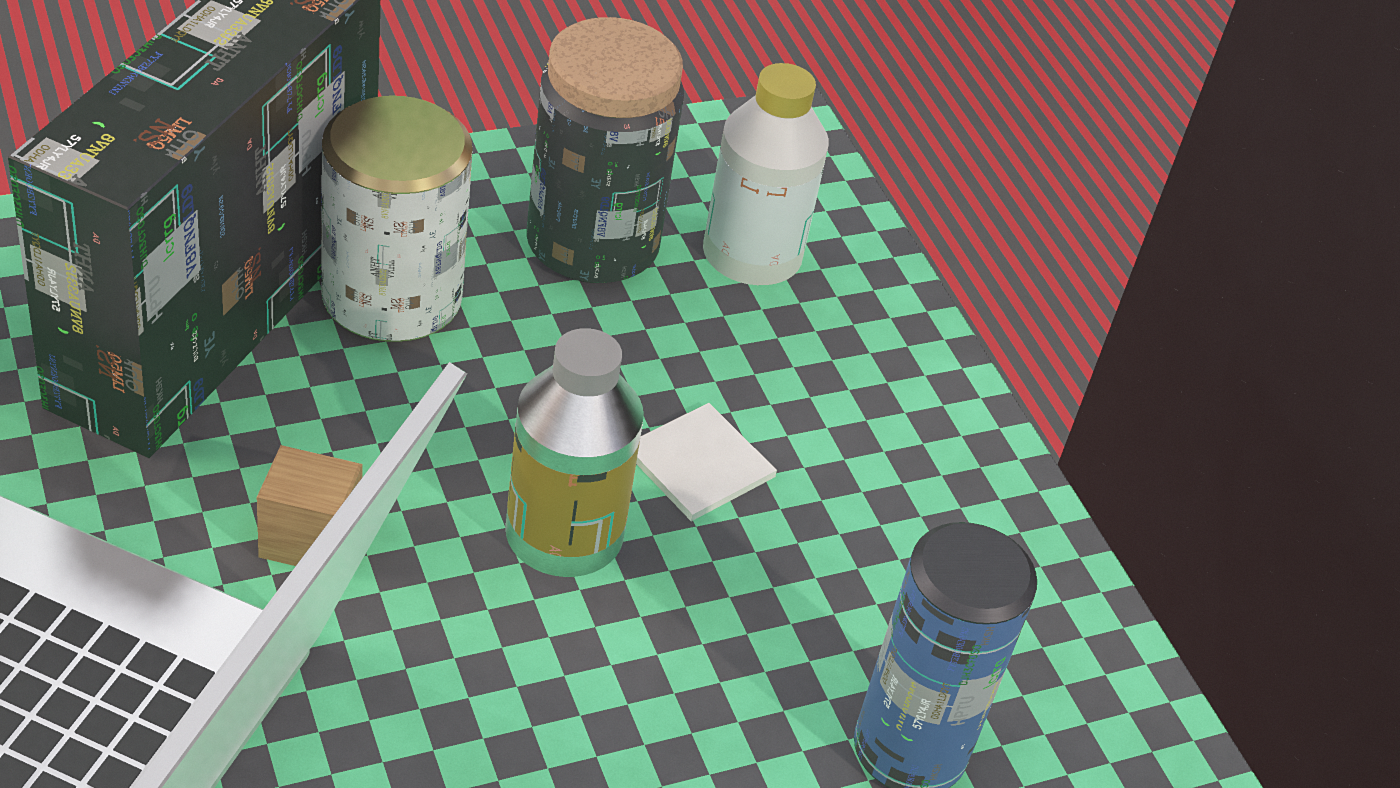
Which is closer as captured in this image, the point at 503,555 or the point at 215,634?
the point at 215,634

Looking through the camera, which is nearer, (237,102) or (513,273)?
(237,102)

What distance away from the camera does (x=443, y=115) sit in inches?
40.88

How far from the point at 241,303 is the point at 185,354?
0.047 m

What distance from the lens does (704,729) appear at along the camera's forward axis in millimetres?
935

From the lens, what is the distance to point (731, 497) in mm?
1031

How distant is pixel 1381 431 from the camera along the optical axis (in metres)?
1.315

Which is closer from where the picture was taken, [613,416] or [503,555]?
[613,416]

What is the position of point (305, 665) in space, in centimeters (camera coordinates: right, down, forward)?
(-17.8, 12.2, 93.0)

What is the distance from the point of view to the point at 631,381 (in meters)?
1.081

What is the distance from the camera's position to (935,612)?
0.836 metres

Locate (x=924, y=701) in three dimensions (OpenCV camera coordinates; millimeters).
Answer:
(95, 130, 873)

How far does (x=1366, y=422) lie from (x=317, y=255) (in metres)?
0.681

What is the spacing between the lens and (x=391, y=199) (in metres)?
1.002

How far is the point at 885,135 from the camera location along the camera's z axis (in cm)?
278.9

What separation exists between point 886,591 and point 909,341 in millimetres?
179

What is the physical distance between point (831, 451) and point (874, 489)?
0.032 m
